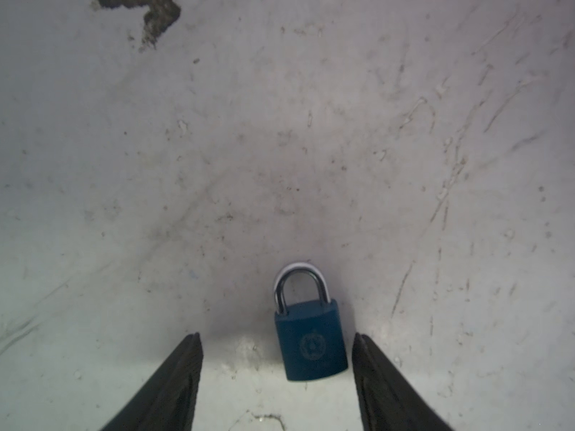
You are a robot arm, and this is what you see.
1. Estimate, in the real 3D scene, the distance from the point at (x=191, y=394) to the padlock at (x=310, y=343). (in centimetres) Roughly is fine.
Roughly 5 centimetres
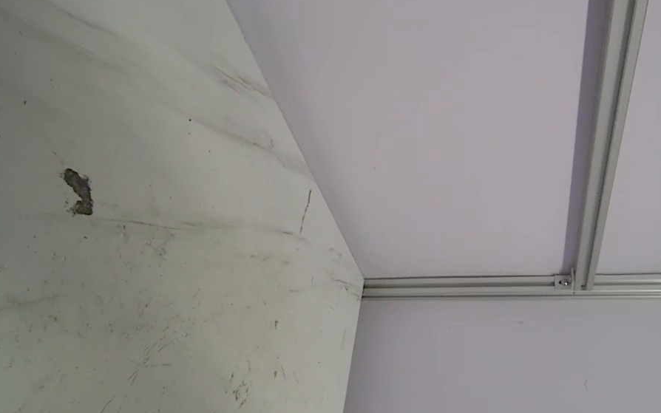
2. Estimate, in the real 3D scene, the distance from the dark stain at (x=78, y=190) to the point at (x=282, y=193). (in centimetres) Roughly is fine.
Roughly 30 centimetres
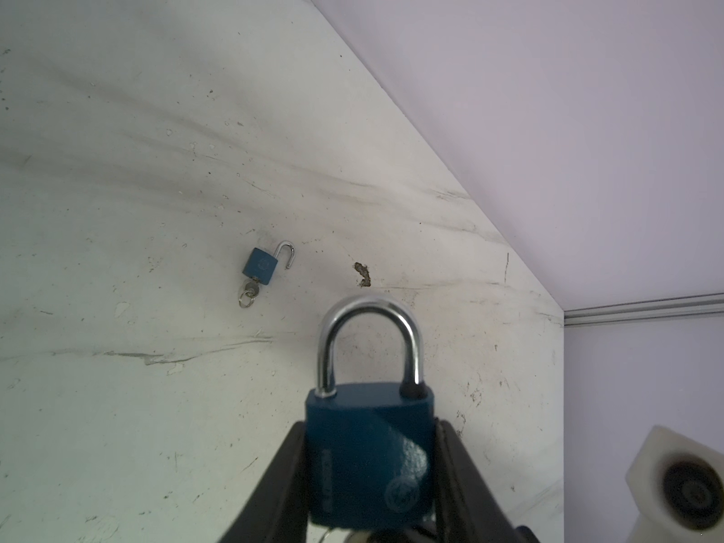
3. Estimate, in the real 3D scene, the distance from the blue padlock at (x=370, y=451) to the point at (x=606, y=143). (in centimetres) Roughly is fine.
Roughly 55 centimetres
